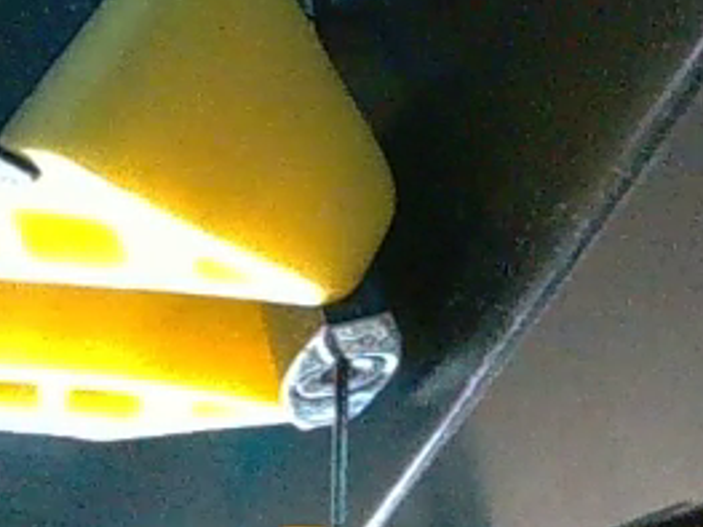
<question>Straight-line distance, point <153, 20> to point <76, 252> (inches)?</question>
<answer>0.9 inches</answer>
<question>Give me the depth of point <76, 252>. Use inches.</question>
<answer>3.8 inches</answer>
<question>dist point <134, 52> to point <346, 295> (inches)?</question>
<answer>1.3 inches</answer>
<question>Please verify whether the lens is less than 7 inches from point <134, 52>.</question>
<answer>Yes</answer>
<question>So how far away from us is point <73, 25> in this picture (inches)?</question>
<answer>3.4 inches</answer>
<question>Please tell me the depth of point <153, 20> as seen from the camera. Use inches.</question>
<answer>3.5 inches</answer>
